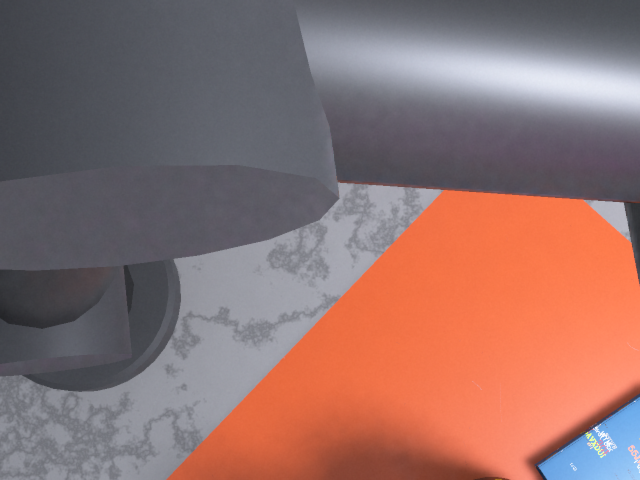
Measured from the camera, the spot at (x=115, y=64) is 176 mm away.
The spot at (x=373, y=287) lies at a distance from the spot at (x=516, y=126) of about 464 mm.
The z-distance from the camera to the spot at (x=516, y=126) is 239 mm.
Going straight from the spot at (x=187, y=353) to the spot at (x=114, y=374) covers 59 mm.
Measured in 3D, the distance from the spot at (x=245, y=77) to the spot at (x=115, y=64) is 26 mm.
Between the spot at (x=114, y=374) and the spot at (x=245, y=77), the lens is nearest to the spot at (x=245, y=77).
